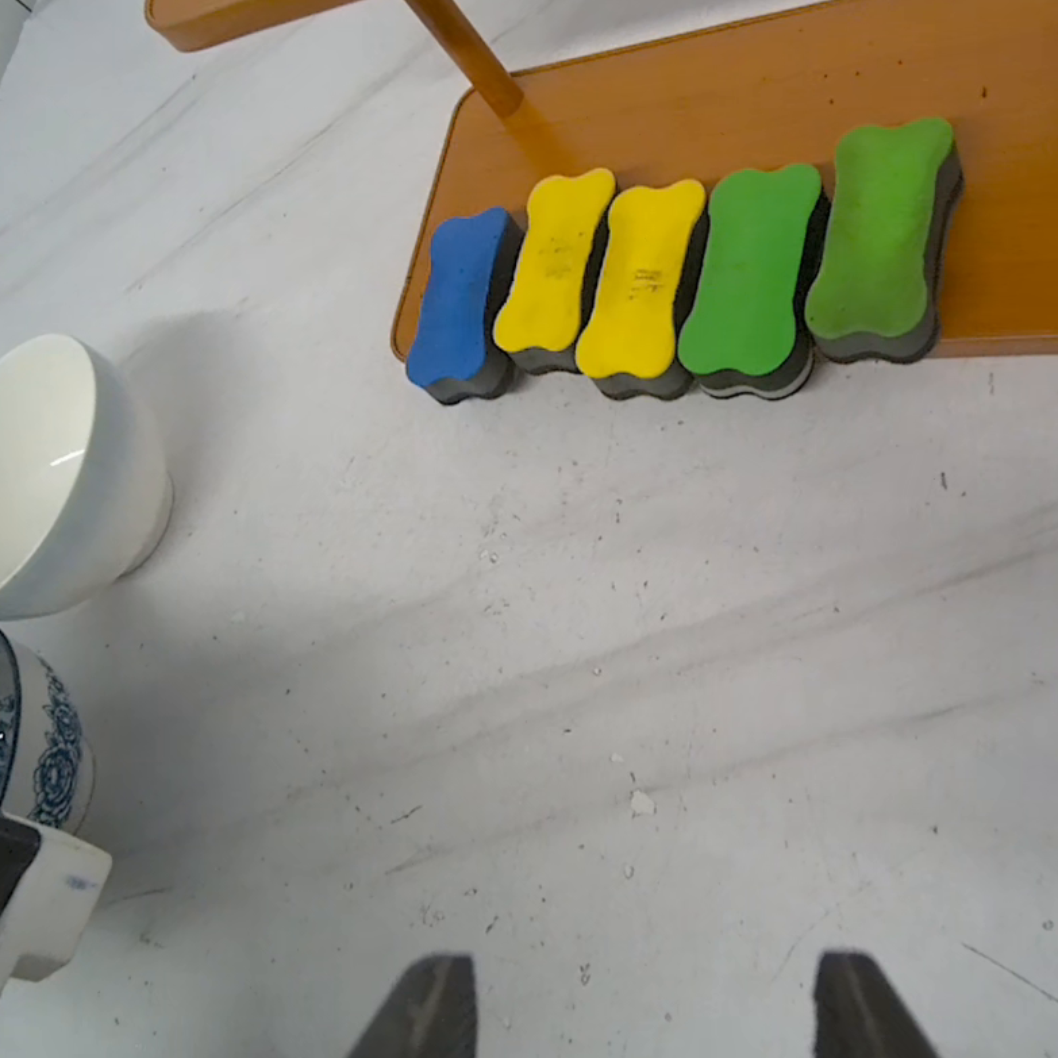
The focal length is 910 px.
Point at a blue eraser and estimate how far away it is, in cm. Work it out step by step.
Pixel: (453, 360)
Edge pixels: (457, 402), (467, 217)
Size in pixels = sqrt((467 - 457)^2 + (402 - 217)^2) = 185 px
True size ≈ 7.1 cm
Depth = focal length * true size / size in pixels = 910 * 7.1 / 185 = 34.9 cm
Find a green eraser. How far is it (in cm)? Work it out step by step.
Pixel: (895, 162)
Edge pixels: (866, 356), (902, 127)
Size in pixels = sqrt((902 - 866)^2 + (356 - 127)^2) = 232 px
True size ≈ 7.1 cm
Depth = focal length * true size / size in pixels = 910 * 7.1 / 232 = 27.8 cm
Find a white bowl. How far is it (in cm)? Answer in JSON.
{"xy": [74, 534], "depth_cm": 36.6}
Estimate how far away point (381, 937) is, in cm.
30.0
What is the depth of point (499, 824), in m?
0.296
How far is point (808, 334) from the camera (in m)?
0.284
